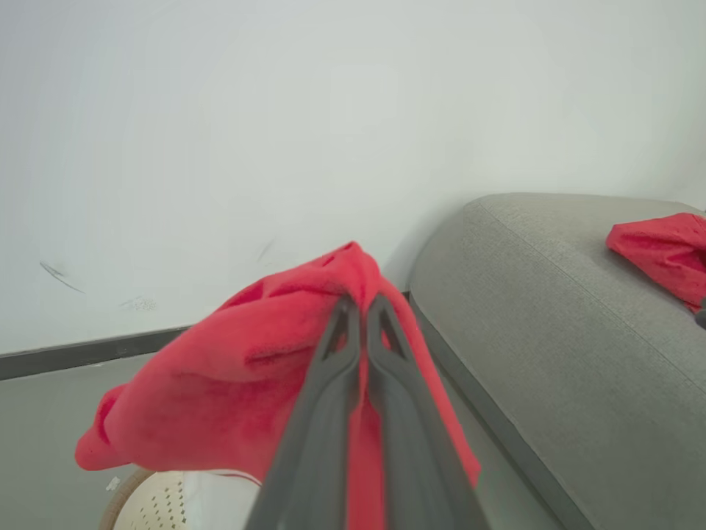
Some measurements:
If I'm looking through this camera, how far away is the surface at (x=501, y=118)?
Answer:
About 54.2 cm.
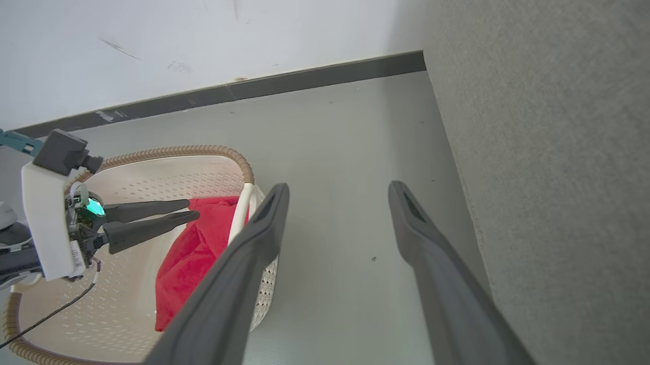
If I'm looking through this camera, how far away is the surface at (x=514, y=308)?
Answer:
About 16.4 cm.
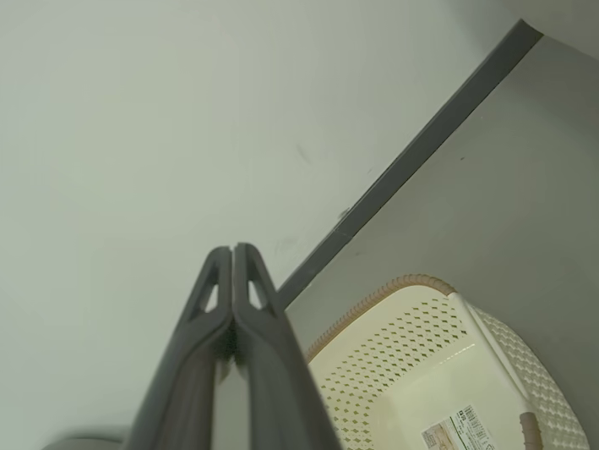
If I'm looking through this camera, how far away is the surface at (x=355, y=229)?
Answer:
About 71.6 cm.
